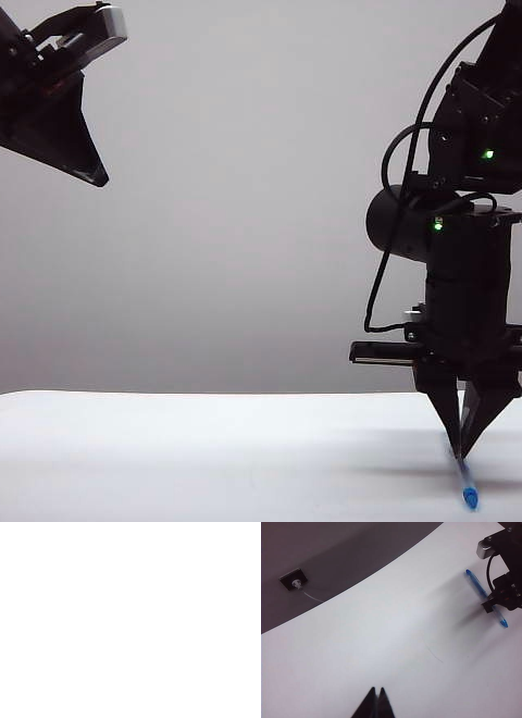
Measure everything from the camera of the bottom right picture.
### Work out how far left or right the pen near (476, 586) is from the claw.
right 192 mm

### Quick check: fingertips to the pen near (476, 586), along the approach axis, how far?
346 mm

